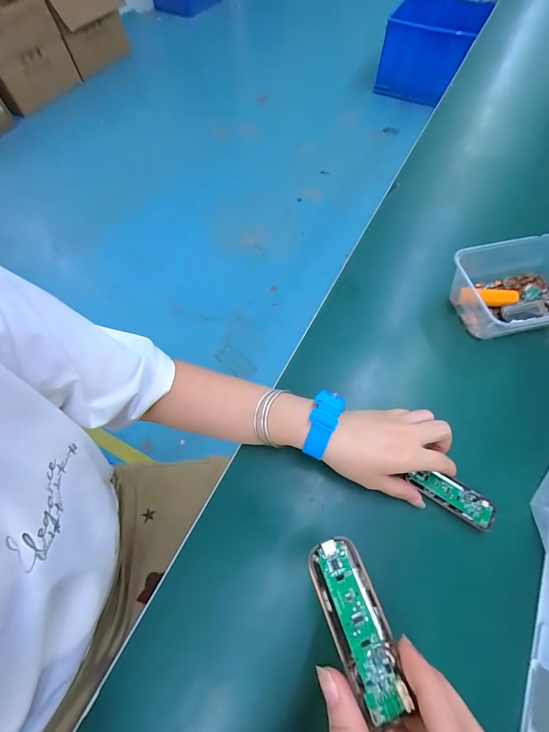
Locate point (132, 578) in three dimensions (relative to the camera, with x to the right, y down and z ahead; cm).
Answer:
(-17.8, 26.5, 40.3)

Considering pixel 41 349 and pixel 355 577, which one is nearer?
pixel 355 577

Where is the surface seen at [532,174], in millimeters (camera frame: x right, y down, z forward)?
(458, -341, 537)

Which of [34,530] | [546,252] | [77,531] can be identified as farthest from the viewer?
[546,252]

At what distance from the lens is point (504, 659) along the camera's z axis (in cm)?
26.4

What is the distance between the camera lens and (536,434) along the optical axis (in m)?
0.341

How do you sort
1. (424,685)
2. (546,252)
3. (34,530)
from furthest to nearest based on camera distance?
(546,252)
(34,530)
(424,685)

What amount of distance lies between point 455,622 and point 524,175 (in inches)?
27.17

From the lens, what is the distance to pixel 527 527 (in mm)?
299

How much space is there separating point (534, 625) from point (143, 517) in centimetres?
43.0

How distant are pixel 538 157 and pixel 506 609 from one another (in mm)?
721

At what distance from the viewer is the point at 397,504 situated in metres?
0.311

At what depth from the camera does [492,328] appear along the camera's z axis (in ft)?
1.197

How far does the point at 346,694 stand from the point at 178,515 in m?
0.326

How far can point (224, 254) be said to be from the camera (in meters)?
1.854

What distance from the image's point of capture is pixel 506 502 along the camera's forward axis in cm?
31.5

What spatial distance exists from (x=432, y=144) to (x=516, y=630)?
679mm

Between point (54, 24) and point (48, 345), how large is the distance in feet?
7.454

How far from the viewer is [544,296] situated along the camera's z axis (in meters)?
0.385

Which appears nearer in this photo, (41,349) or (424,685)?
(424,685)

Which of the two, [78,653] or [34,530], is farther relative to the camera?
[78,653]

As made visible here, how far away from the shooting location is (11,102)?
1.596 meters

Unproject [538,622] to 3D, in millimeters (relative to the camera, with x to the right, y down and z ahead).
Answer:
(223, 216, 268)
